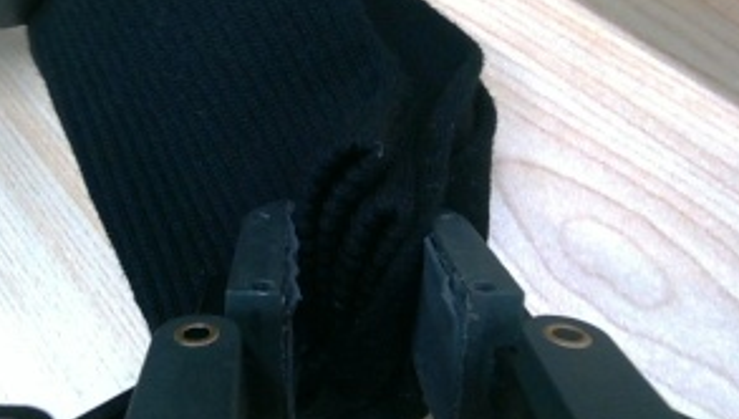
(1) How far does the spot at (515, 26) lie from the point of view of this shot? Use a full sentence.
Solution: The distance between the lens and the spot at (515, 26) is 13.9 centimeters.
(2) In terms of distance from the camera, does the spot at (530, 213) exceed the spot at (215, 198)? Yes or no?
Solution: Yes
(3) Need the closer of the spot at (725, 268) and the spot at (346, 326) to the camera. Use a full sentence.
Solution: Out of the spot at (725, 268) and the spot at (346, 326), closest to the camera is the spot at (346, 326).
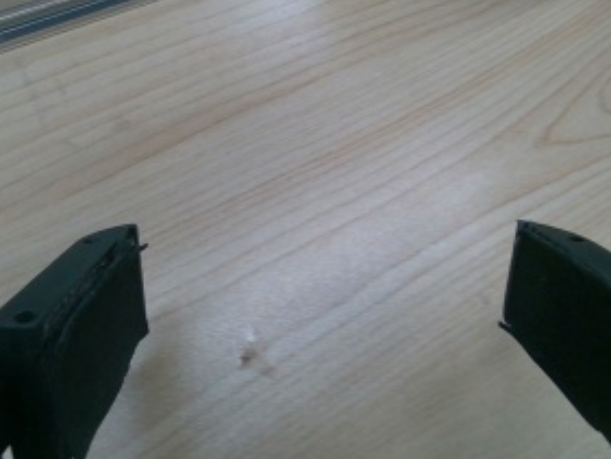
(4) How far does the spot at (392, 218) lie from the point of view of this shot? Use a full sentence.
Solution: The distance between the lens and the spot at (392, 218) is 13.9 centimeters.
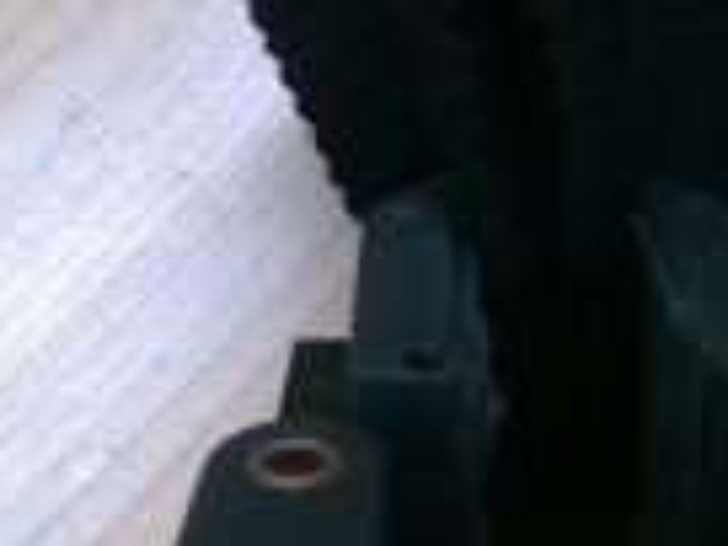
(5) How far does the spot at (8, 291) lie from the point of view of this shot? Use a full sentence.
Solution: The distance between the lens and the spot at (8, 291) is 15.3 centimeters.
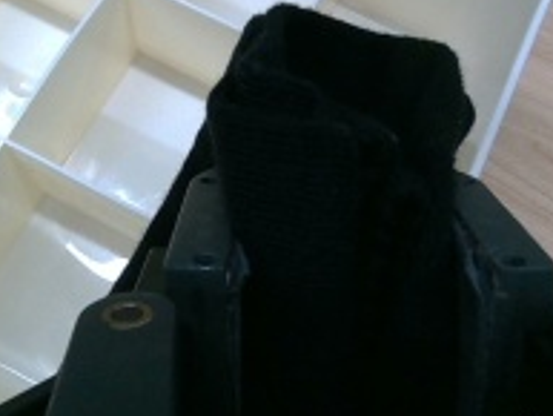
(6) How far does the spot at (259, 176) lie from the point of view of this shot? Use a full sentence.
Solution: The distance between the lens and the spot at (259, 176) is 8.0 centimeters.
